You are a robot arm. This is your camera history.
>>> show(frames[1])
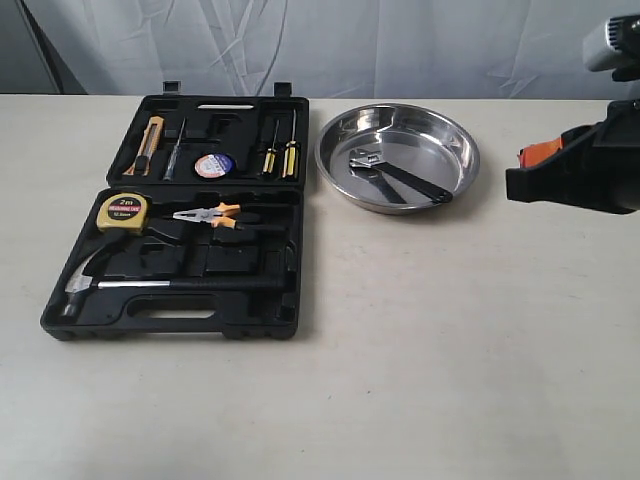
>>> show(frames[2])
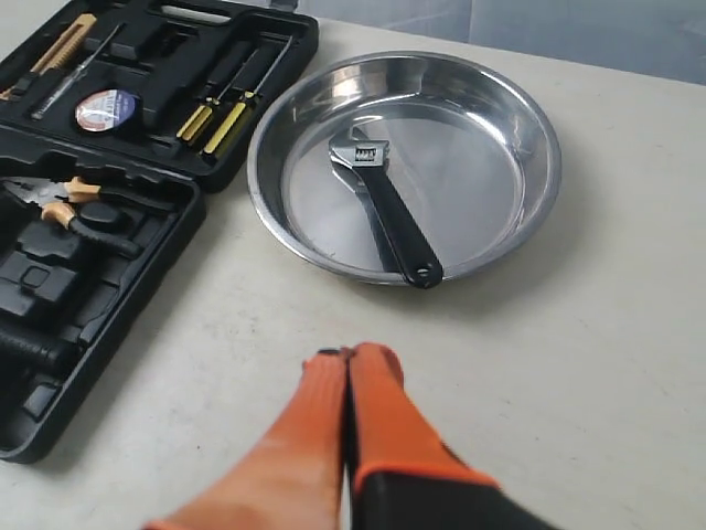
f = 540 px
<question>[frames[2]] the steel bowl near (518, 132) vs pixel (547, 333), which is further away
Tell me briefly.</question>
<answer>I think the steel bowl near (518, 132).</answer>
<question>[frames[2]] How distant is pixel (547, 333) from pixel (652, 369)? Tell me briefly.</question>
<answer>~0.065 m</answer>
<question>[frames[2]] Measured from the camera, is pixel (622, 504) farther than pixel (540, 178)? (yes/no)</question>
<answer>no</answer>
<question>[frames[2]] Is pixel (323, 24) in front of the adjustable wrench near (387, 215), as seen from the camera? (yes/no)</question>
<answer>no</answer>
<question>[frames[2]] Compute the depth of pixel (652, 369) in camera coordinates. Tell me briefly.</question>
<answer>Maybe 0.346 m.</answer>
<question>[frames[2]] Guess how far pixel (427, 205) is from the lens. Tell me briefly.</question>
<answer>That's 0.434 m.</answer>
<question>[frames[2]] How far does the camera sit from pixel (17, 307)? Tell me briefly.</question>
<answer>0.373 m.</answer>
